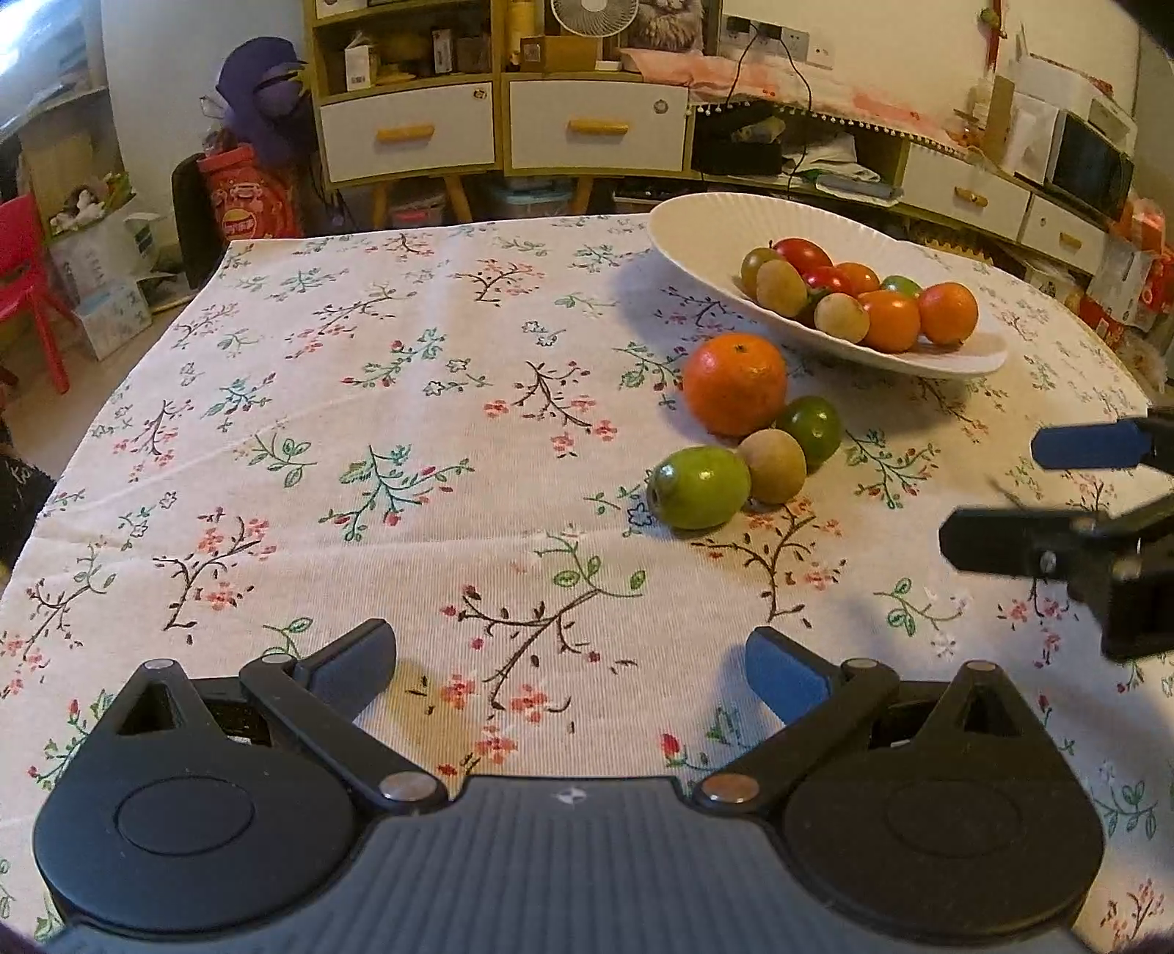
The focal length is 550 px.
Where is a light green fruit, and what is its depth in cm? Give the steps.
Position in the image: (776, 461)
Edges: (763, 430), (785, 502)
Apparent size = sqrt((785 - 763)^2 + (502 - 430)^2) = 75 px
Real size: about 2.6 cm
Distance = focal length * real size / apparent size = 550 * 2.6 / 75 = 19.1 cm
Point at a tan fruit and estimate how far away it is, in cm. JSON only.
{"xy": [780, 286], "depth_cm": 23.1}
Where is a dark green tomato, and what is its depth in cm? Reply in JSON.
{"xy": [808, 419], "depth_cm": 19.1}
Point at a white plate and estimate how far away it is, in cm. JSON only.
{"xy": [703, 233], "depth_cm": 28.8}
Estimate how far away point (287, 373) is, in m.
0.240
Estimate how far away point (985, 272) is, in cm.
38.2
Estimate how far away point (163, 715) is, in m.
0.072
